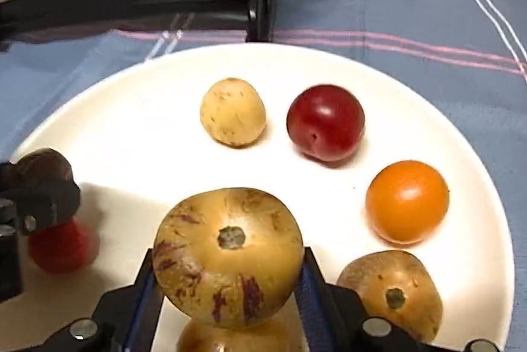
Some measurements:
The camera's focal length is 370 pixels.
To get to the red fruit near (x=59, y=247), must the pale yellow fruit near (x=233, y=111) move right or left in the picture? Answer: left
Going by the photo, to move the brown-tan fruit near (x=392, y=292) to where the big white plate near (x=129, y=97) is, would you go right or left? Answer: left
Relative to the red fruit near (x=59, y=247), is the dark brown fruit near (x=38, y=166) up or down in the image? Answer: up
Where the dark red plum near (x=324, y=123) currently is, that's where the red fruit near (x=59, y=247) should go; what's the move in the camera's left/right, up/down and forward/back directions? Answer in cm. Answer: right: 12 cm, up: 6 cm, forward: 2 cm
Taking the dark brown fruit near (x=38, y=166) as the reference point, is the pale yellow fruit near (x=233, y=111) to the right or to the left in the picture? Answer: right
